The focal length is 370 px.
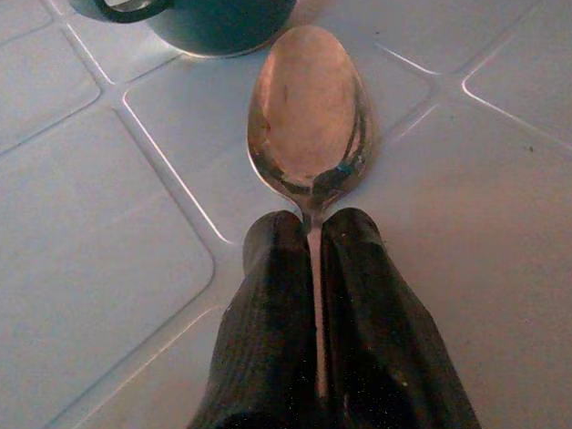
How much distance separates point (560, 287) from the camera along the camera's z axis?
9.9 cm

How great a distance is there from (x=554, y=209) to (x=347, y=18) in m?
0.12

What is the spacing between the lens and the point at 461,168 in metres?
0.12

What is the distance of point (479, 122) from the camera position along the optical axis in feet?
0.44

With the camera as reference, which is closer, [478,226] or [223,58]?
[478,226]

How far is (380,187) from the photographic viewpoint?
4.64 inches

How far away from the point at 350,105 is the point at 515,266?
7.1 cm

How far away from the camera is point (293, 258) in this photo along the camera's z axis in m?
0.07

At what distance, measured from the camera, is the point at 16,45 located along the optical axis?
0.19 meters

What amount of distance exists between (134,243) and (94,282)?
16 mm

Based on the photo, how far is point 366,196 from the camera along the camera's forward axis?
0.12m

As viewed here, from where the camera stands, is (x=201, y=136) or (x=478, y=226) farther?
(x=201, y=136)

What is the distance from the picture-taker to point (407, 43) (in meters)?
0.16

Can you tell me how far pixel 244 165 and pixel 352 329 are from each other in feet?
0.26

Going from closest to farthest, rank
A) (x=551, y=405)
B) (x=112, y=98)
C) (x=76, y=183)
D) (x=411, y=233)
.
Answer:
1. (x=551, y=405)
2. (x=411, y=233)
3. (x=76, y=183)
4. (x=112, y=98)

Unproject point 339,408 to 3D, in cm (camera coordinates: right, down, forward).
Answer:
(1.0, 3.5, 6.6)

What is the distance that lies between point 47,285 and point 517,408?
0.421 feet

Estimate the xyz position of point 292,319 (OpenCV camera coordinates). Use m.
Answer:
(0.001, 0.017, 0.061)

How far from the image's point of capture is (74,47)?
180mm

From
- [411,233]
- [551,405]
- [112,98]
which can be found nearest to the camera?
[551,405]

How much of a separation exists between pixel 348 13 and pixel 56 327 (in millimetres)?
174

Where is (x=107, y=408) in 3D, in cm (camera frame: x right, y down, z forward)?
(-4.4, 4.7, 9.0)
